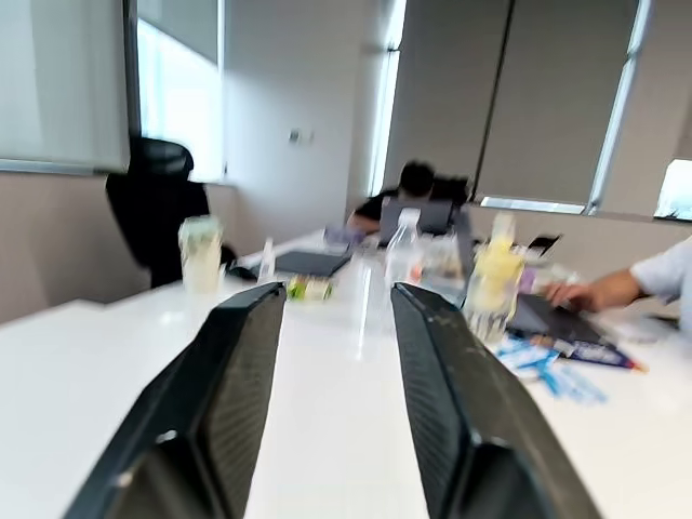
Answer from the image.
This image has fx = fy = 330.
I want to know how far the surface at (550,358) is from the camera. Tell me briefly.

Approximately 24.0 in.

From the camera, how far is the surface at (429,318)? Tell me briefly.

Approximately 2.8 in.

From the camera, how far is the lidded cup at (200,252)? Tell me briefly.

30.8 in or so.

Can you measure the surface at (449,306) to the lidded cup at (200,252)? Tell me briefly.

31.7 in

Tell me the distance between the surface at (196,250) and the surface at (440,337). Tell me briefly.

Best guess: 32.0 in.

is the surface at (534,383) closer than 40 in to the camera
Answer yes or no.

Yes

Tell me which of the surface at (196,250) and the surface at (228,367) sits nearer to the lens. Tell me briefly.

The surface at (228,367), I think.

Estimate, in the real 3D scene, the distance from the surface at (550,358) to the surface at (534,383). Tell me briefly.

roughly 4.9 in

